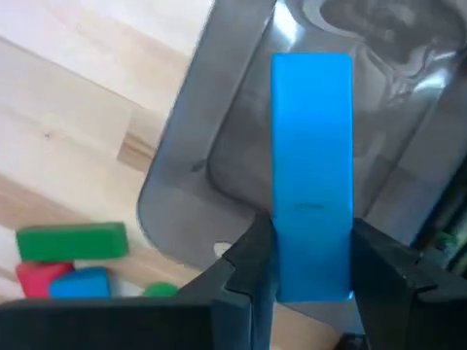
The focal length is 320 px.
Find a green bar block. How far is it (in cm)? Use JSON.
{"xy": [94, 241], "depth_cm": 23.1}
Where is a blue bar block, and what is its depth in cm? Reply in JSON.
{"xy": [310, 76], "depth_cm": 9.3}
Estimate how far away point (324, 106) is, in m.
0.094
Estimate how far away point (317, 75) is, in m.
0.093
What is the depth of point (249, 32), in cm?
20.2
